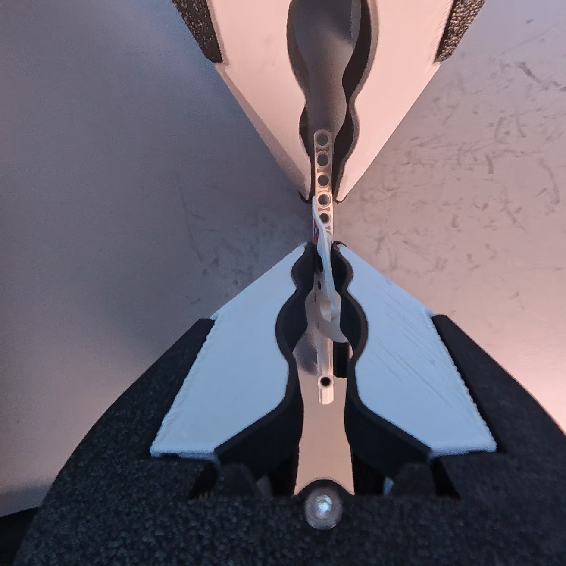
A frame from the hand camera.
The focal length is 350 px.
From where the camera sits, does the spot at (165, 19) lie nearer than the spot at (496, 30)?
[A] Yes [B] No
[B]
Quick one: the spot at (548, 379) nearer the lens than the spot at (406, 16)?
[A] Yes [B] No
[B]
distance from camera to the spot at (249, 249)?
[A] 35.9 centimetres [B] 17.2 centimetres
[B]
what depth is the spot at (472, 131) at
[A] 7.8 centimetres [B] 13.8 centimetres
[B]
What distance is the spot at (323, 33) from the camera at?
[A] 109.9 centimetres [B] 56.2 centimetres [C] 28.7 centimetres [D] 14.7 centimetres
[D]
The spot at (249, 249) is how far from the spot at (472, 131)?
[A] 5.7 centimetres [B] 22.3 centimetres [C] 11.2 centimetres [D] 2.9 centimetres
[C]
